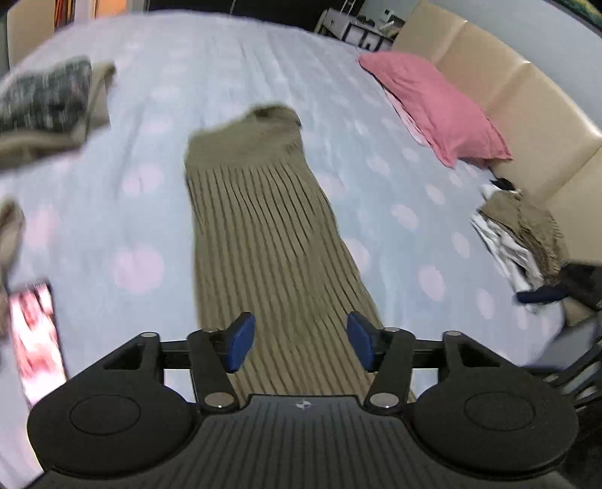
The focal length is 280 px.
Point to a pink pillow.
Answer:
[437, 109]

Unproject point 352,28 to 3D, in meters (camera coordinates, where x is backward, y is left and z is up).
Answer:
(-1.180, -0.269, 1.243)

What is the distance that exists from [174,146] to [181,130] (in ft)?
0.152

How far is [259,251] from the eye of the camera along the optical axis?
32.8cm

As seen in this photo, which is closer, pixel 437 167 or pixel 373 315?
pixel 373 315

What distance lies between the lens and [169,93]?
45.9cm

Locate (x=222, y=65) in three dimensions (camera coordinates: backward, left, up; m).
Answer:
(-0.591, 0.213, 0.486)

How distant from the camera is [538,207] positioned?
0.539 meters

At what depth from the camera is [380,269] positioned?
16.34 inches

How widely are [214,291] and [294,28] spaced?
1315 mm

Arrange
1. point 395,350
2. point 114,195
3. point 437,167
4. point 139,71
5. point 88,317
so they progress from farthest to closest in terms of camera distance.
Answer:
point 437,167, point 139,71, point 114,195, point 88,317, point 395,350

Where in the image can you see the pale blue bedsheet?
[376, 124]

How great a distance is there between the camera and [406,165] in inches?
24.24

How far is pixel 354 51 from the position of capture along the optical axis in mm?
1096

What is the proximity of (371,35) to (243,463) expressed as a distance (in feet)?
5.804

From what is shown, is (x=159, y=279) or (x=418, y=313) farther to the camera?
(x=418, y=313)

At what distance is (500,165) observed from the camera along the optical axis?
0.827 meters

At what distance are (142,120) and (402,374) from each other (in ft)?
1.726

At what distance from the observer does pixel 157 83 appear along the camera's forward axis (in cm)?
46.9

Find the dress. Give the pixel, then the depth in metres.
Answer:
[263, 241], 0.334 metres

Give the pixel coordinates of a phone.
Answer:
(36, 339)
